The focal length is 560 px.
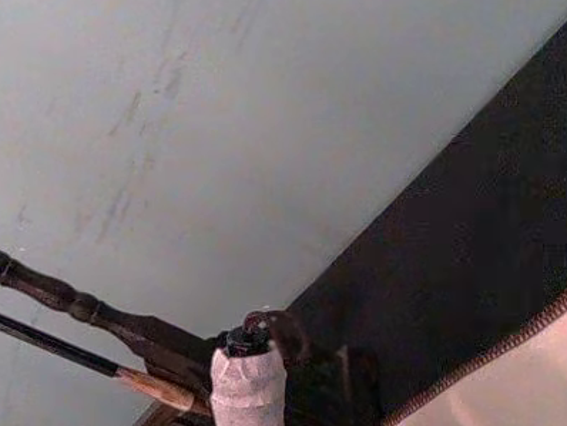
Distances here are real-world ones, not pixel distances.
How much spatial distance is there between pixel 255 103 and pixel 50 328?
11.85 inches

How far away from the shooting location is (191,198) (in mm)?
401

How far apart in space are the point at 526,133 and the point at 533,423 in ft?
0.497

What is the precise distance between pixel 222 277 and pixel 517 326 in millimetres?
250

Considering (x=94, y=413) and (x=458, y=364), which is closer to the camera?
(x=458, y=364)

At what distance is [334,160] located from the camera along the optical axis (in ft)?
1.252

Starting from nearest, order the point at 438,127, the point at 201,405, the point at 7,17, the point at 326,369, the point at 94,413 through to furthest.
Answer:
the point at 201,405
the point at 326,369
the point at 7,17
the point at 438,127
the point at 94,413

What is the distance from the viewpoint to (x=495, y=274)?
10.86 inches

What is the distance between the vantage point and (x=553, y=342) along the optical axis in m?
0.224

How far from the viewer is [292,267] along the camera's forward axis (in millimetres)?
441

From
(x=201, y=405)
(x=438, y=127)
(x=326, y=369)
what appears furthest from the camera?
(x=438, y=127)

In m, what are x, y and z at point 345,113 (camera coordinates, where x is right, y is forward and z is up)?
(0.038, 0.360, 0.062)

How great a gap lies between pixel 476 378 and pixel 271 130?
19.5 cm

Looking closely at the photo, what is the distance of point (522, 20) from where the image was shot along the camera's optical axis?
0.326m

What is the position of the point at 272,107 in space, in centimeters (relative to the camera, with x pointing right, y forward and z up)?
(-0.8, 35.8, 6.6)

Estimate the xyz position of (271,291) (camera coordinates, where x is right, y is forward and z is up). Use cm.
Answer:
(-1.1, 45.9, -6.4)

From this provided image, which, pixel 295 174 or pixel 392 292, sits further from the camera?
pixel 295 174

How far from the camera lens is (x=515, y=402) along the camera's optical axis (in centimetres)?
22.6

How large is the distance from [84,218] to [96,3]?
16.4cm

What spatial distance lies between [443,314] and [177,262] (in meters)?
0.222

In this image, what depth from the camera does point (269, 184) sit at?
0.393 m

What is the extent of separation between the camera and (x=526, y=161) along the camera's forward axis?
0.964 feet

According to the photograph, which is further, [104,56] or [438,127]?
[438,127]
